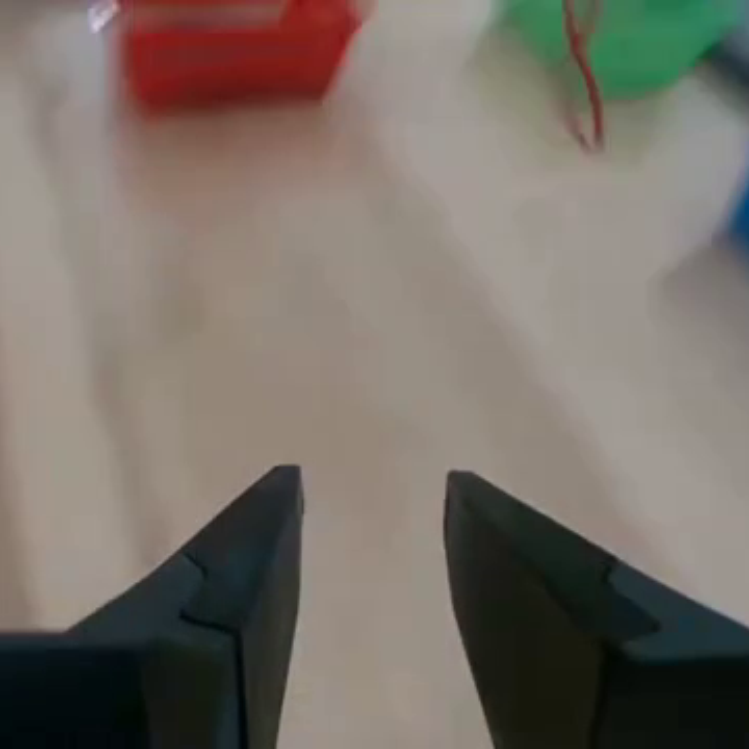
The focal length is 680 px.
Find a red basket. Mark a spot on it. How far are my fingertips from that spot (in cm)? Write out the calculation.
Where the fingertips would meet: at (381, 493), depth ≈ 10.9 cm
Red basket: at (190, 63), depth ≈ 37.8 cm
Ahead = object depth − fingertip depth = 37.8 − 10.9 = 26.9 cm
Right of the fingertips ≈ -8.1 cm
Down from the fingertips ≈ -19.6 cm
Distance = √(ahead² + right² + down²) = √(26.9² + (-8.1)² + (-19.6)²) = 34.3 cm
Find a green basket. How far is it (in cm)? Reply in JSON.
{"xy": [652, 40], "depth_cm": 44.8}
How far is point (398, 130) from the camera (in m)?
0.42
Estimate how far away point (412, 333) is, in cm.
32.3
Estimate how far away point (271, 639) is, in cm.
7.5
